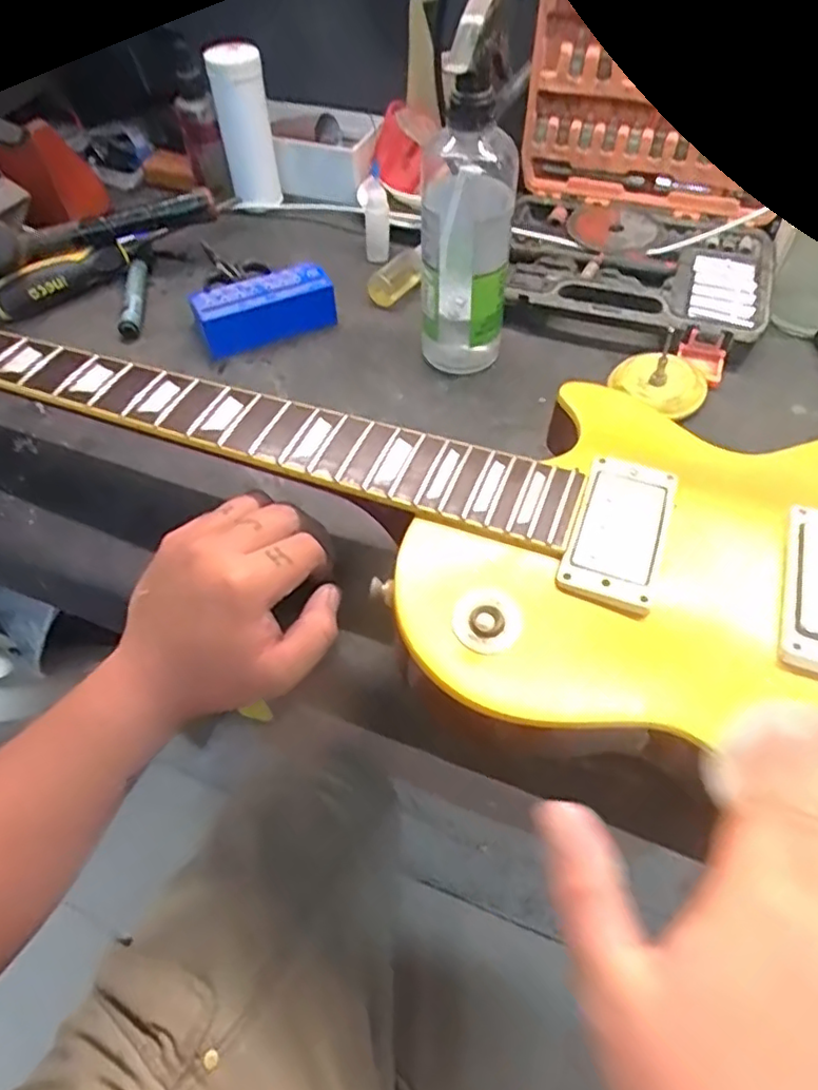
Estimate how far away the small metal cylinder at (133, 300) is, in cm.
58.8
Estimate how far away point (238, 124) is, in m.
0.62
